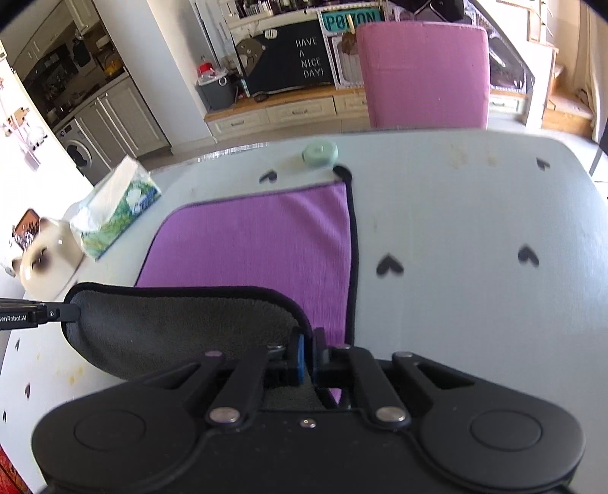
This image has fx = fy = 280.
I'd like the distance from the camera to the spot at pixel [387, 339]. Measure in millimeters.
232 millimeters
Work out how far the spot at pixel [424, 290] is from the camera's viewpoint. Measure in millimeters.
247 millimeters
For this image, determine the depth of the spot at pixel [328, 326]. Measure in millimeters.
248 millimeters
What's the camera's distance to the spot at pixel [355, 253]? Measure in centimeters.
28.3 centimeters
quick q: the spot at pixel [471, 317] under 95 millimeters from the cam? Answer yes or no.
No
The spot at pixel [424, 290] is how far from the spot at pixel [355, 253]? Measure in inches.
3.1 inches
